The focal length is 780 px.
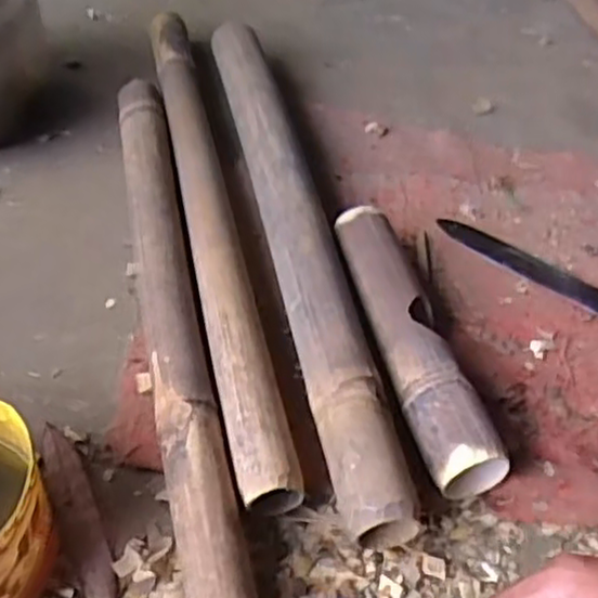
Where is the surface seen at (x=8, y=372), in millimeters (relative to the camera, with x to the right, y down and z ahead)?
(-236, 59, 637)

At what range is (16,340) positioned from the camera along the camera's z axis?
0.657m

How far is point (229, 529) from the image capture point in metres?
0.507

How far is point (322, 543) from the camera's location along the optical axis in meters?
0.549

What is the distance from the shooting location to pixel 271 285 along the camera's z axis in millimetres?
689

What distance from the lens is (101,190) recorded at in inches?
30.55

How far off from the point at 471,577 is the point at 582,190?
1.445 ft

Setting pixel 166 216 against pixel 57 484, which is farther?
pixel 166 216

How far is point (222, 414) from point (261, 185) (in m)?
0.257

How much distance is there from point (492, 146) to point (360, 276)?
275 millimetres

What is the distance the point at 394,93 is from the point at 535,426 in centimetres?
45.0

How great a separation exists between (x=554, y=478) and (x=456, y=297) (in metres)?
0.197

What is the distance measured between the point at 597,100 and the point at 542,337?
394 millimetres

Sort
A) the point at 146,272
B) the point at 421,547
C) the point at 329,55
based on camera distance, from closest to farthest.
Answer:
the point at 421,547 → the point at 146,272 → the point at 329,55

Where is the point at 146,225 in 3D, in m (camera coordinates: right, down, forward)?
(-0.131, -0.063, 0.677)

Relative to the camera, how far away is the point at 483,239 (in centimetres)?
75.0

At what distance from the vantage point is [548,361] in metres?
0.659

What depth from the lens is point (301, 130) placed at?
0.840 meters

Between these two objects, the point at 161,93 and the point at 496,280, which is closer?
the point at 496,280

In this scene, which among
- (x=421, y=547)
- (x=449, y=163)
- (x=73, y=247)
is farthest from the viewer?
(x=449, y=163)

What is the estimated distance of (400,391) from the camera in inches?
23.29

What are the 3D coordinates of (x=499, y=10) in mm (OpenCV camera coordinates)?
(272, -391, 1063)
